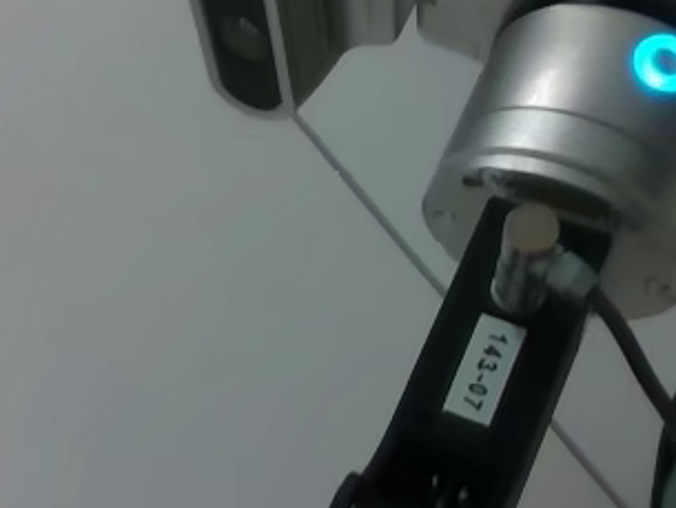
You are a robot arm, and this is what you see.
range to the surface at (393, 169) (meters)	0.64
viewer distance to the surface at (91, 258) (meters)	0.56
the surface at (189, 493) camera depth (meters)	0.52
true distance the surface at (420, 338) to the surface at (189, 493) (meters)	0.13
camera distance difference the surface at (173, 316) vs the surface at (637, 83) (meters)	0.36
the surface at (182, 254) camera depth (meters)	0.57
